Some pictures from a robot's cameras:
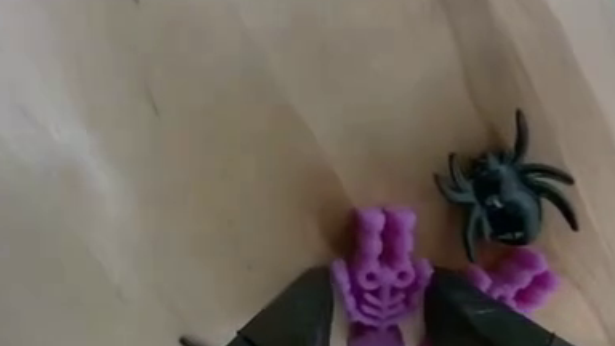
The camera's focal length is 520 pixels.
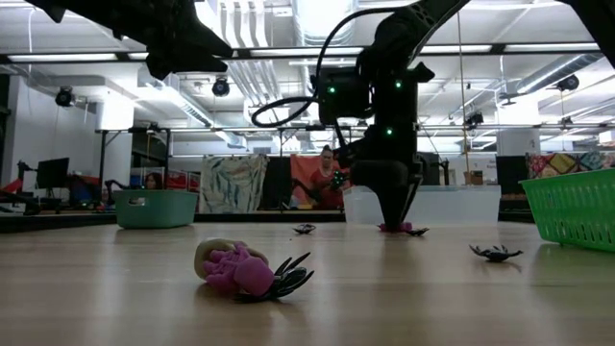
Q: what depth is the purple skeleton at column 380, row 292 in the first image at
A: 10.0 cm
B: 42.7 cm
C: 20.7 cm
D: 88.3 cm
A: A: 10.0 cm
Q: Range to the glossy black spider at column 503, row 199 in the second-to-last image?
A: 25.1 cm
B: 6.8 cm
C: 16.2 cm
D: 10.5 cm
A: D: 10.5 cm
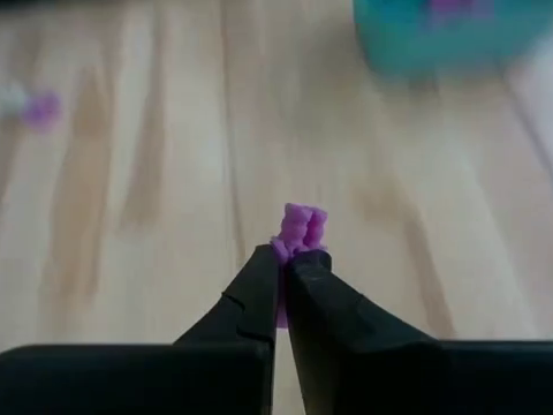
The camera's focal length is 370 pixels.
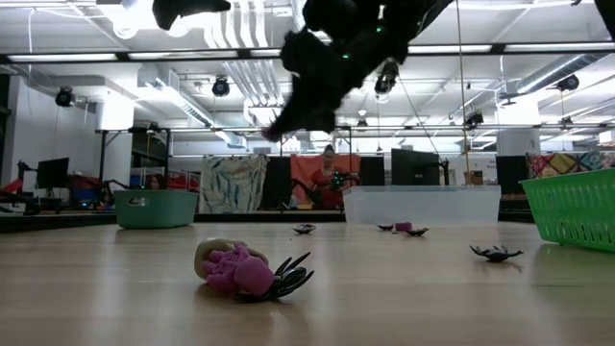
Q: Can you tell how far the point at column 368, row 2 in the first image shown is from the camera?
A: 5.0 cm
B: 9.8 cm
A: B: 9.8 cm
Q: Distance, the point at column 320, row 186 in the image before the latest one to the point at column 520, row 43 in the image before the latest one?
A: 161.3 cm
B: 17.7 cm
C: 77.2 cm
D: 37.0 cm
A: B: 17.7 cm
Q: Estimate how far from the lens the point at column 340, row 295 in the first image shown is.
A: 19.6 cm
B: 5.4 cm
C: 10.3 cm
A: C: 10.3 cm
